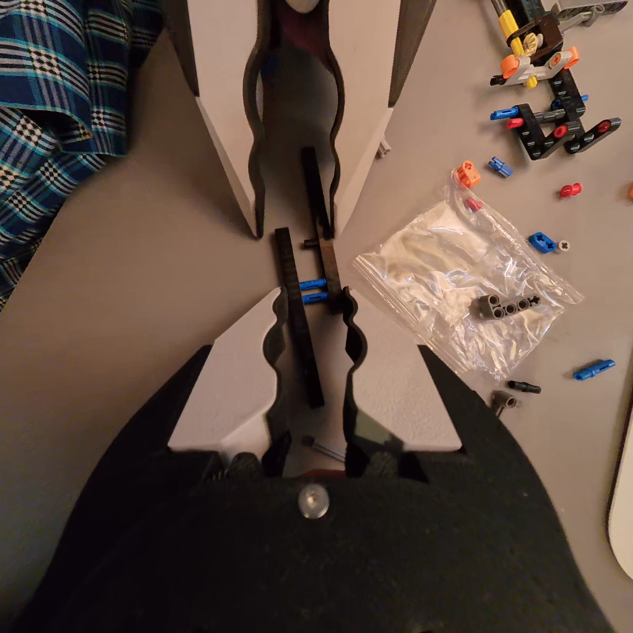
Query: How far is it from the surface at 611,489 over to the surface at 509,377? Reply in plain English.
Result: Straight-line distance, the surface at 611,489 to the surface at 509,377: 0.085m.
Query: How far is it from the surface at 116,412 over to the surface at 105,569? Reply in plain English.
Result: Straight-line distance, the surface at 116,412 to the surface at 105,569: 0.125m.
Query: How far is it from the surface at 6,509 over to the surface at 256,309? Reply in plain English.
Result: Straight-line distance, the surface at 6,509 to the surface at 256,309: 0.163m.
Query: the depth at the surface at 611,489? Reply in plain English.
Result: Looking through the camera, the surface at 611,489 is about 0.154m away.
